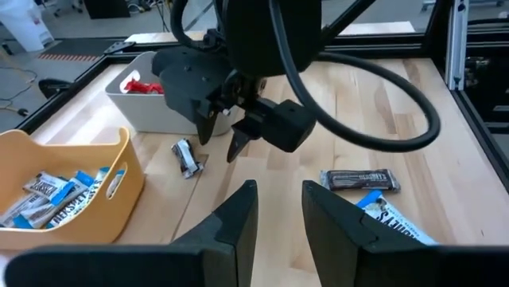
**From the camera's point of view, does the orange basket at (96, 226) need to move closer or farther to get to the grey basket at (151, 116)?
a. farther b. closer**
a

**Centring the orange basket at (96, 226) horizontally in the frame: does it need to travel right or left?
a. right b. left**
a

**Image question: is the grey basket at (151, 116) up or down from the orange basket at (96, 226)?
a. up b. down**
a

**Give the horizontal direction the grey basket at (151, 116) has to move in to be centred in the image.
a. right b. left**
a

